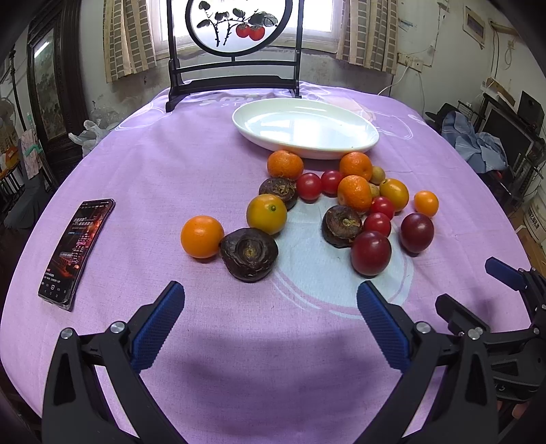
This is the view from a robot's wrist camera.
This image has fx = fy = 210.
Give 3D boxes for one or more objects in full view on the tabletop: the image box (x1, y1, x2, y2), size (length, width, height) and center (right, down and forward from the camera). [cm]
dark dried mushroom: [220, 228, 278, 282]; [4.2, 3.9, 2.5]; [-1.8, 2.9, 17.0] cm

